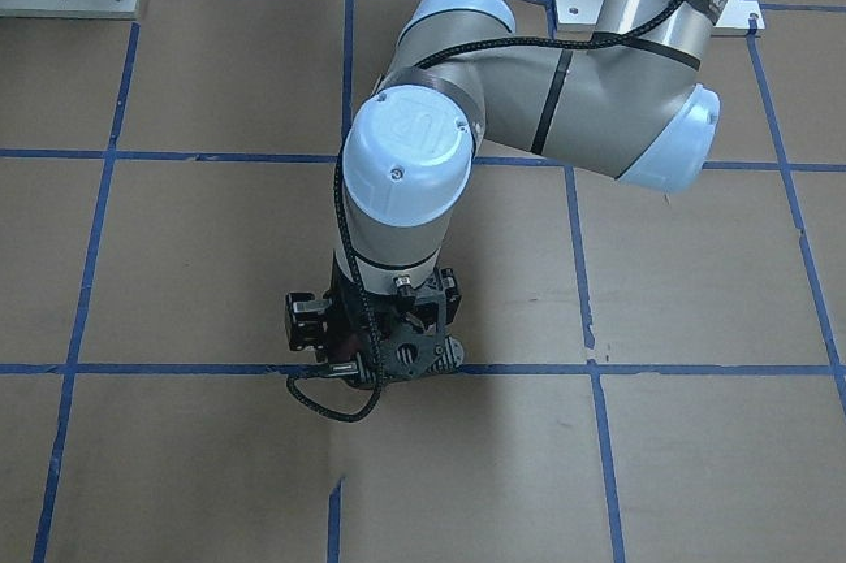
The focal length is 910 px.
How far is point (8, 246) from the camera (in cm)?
90.3
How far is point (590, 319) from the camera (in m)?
0.893
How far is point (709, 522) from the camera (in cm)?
79.9
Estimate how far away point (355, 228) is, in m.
0.586
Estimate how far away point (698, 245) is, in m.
0.942
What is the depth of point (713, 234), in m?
0.948
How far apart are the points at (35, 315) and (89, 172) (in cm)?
16.6
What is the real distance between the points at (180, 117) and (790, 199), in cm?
66.7
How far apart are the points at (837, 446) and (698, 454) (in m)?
0.131
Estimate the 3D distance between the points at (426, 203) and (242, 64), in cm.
55.2
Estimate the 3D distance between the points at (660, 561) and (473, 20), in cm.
48.6
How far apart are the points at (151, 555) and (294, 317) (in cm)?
24.6
